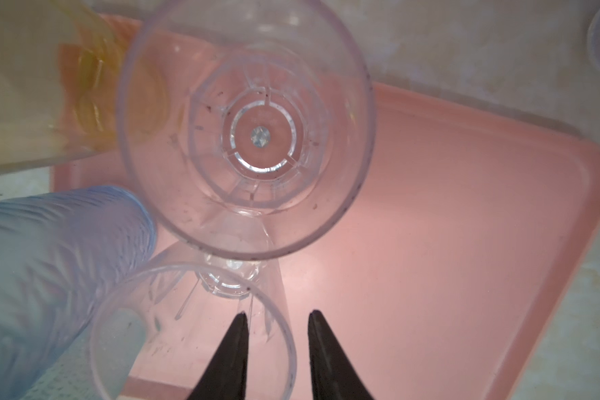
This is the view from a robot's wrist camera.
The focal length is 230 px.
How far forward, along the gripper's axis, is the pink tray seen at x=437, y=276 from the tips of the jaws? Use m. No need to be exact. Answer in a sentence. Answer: Looking down the gripper's axis, the fingertips are behind the pink tray seen at x=437, y=276 by 0.07 m.
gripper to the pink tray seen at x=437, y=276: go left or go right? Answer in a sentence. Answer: To center on the pink tray seen at x=437, y=276, the arm must translate right.
